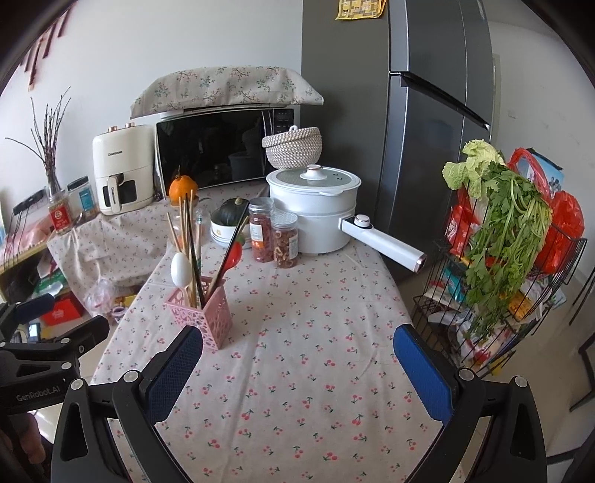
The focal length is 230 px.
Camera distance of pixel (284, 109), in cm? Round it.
63 cm.
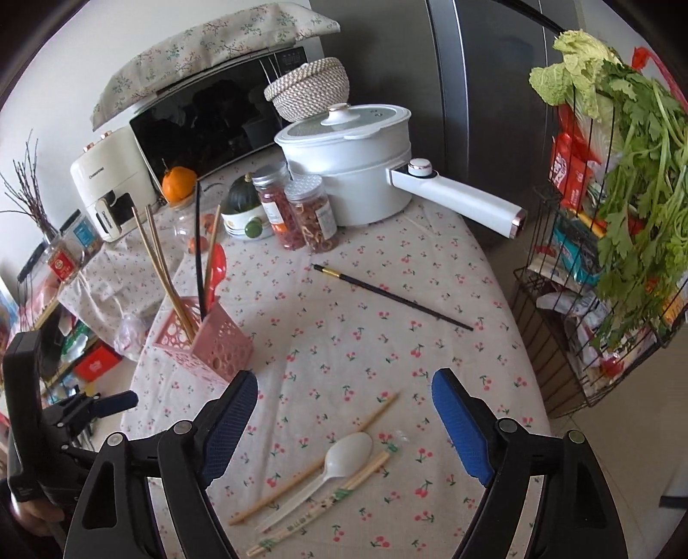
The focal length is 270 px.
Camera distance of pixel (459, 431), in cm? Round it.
8 cm.
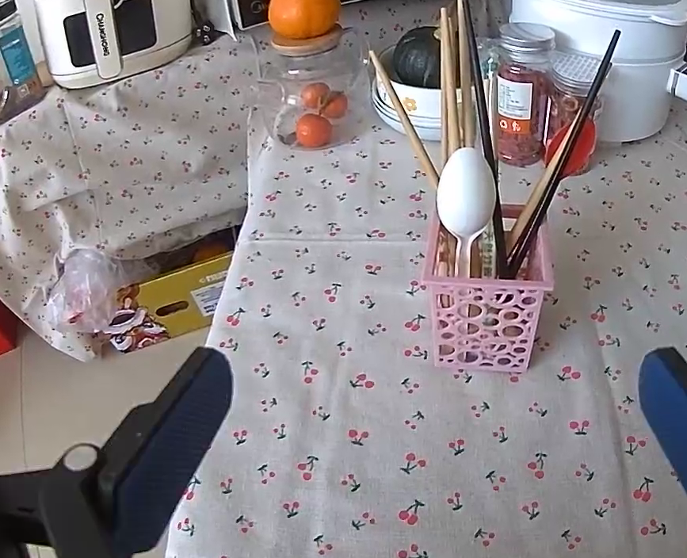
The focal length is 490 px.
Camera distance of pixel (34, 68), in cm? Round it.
55 cm.
